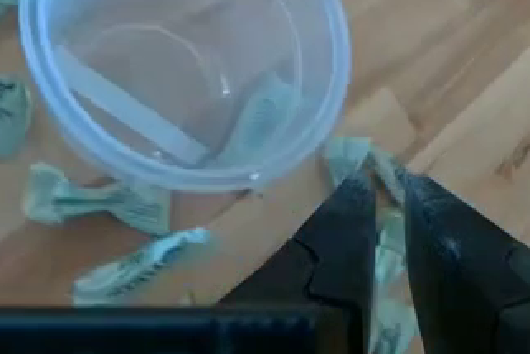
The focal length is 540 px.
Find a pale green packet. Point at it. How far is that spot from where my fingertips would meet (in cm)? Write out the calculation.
Where the fingertips would meet: pixel (395, 204), depth ~ 11.0 cm
Pale green packet: pixel (56, 200), depth ~ 21.1 cm
Ahead = object depth - fingertip depth = 21.1 - 11.0 = 10.1 cm
Right of the fingertips ~ -12.5 cm
Down from the fingertips ~ 1.7 cm
Distance = sqrt(ahead**2 + right**2 + down**2) = sqrt(10.1**2 + (-12.5)**2 + 1.7**2) = 16.2 cm
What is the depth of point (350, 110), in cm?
30.0
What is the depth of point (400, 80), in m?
0.326
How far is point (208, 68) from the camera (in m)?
0.260
